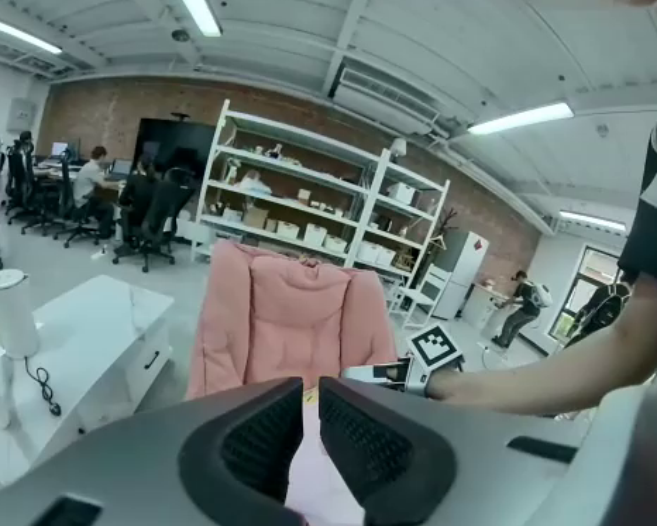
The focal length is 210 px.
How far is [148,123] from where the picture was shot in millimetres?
2462

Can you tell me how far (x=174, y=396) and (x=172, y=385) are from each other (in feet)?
0.302

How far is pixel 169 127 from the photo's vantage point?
257.2 cm

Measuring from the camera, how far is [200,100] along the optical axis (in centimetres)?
292.1

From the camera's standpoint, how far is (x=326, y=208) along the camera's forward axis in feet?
10.161

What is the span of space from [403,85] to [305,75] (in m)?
1.687

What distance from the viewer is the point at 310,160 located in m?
3.503

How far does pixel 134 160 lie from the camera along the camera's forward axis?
258.9 centimetres

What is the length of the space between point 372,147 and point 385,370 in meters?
4.138

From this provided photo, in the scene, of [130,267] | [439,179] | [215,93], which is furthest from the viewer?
[439,179]

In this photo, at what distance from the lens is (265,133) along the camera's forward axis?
3042mm

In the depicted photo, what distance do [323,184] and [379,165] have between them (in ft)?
3.390

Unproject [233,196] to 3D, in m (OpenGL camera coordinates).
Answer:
(-1.594, 1.134, -3.339)

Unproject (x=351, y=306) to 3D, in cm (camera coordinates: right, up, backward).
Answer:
(9.5, -17.6, -84.9)

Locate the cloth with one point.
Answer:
(319, 481)

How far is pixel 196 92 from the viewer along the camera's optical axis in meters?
2.857

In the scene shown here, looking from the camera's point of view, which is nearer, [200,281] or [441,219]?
[200,281]

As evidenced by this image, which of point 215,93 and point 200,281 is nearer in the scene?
point 200,281
